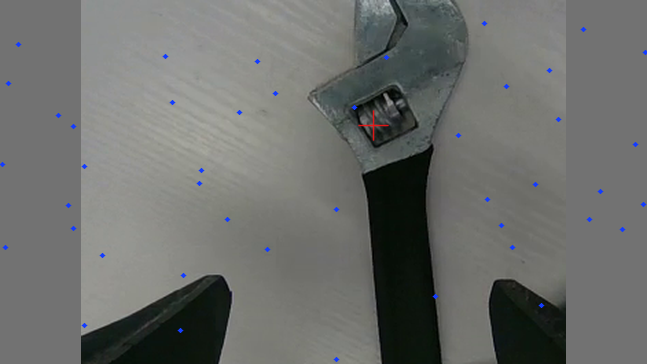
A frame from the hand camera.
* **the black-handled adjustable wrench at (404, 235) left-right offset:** 0.6 in to the right.
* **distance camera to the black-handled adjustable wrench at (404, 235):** 7.0 in.
